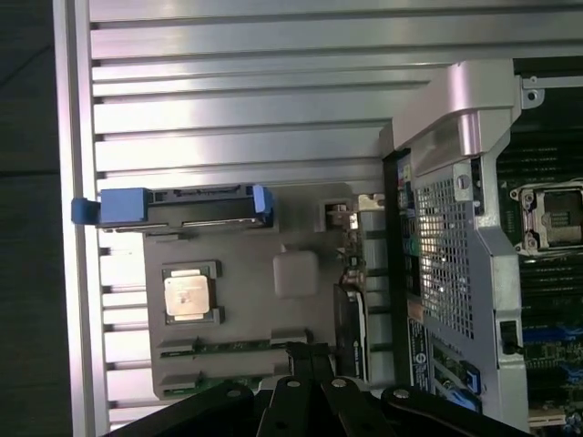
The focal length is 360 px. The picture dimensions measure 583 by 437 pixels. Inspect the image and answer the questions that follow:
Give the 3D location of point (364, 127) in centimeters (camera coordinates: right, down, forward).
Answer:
(7.9, -10.2, 38.3)

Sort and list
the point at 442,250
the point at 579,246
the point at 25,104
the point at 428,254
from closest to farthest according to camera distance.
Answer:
1. the point at 442,250
2. the point at 428,254
3. the point at 579,246
4. the point at 25,104

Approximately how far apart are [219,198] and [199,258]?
0.160m

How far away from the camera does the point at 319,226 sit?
0.348m

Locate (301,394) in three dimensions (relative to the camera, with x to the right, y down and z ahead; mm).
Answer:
(3, 47, 98)

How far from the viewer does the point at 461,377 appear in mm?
258

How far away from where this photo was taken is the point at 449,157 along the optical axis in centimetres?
24.9

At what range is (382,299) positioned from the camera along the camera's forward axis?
1.241ft

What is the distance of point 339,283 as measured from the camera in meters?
0.337

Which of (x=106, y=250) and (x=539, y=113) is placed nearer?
(x=539, y=113)

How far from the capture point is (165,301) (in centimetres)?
36.4

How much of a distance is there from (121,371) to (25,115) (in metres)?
1.246

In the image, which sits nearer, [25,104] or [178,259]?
[178,259]

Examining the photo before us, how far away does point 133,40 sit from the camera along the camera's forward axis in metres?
0.379

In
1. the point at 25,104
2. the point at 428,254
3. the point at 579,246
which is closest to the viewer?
the point at 428,254

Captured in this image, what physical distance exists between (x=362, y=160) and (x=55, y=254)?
1.205 meters

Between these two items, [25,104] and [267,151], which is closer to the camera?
[267,151]

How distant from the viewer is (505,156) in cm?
36.4

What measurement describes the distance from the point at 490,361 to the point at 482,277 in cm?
5.2

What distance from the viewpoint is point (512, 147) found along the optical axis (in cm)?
36.4

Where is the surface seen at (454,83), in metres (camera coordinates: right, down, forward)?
(0.101, -0.086, 0.219)

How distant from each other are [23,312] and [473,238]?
1.428 m

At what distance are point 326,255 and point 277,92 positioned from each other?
7.13 inches
